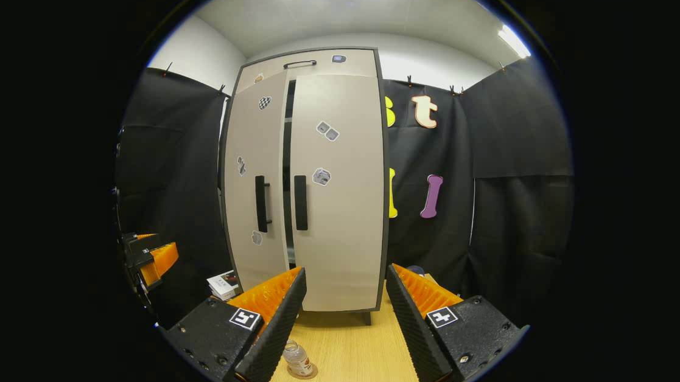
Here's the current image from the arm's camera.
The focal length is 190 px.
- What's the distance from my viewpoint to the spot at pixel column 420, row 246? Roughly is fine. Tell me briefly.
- 96 centimeters or so.
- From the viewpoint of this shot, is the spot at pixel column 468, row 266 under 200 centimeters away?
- Yes.
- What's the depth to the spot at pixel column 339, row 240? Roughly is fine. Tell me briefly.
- About 45 centimeters.
